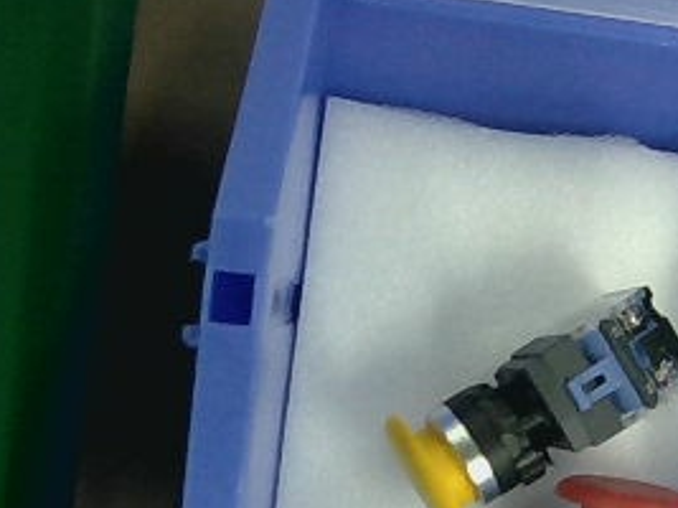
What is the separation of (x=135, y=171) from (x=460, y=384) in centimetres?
11.8

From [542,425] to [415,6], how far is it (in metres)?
0.115

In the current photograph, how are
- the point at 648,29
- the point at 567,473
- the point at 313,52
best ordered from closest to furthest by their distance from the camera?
the point at 313,52, the point at 648,29, the point at 567,473

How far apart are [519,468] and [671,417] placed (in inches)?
2.58

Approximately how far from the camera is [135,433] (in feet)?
1.201

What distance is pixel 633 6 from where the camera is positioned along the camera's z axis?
310 millimetres

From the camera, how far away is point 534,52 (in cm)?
32.4

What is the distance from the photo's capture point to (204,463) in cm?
23.7

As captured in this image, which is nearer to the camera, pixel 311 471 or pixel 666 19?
pixel 666 19

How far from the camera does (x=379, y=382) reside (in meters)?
0.349

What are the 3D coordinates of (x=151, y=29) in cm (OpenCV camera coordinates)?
(-5.7, -6.8, 37.2)

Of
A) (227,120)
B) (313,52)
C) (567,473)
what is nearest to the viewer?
(313,52)

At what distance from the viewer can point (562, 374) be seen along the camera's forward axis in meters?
0.311

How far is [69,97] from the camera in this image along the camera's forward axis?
304mm

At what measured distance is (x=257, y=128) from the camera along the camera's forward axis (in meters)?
0.260

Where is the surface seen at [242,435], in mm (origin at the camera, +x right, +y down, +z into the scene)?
(-19, 37, 238)

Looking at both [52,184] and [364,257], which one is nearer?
[52,184]

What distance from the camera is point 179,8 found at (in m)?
0.371

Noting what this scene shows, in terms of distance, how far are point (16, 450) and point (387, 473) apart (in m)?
0.108

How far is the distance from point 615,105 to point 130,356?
164 millimetres

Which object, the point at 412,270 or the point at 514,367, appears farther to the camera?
the point at 412,270

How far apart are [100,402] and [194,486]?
0.447 feet

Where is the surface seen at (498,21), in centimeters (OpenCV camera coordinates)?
(4.2, -6.0, 31.4)
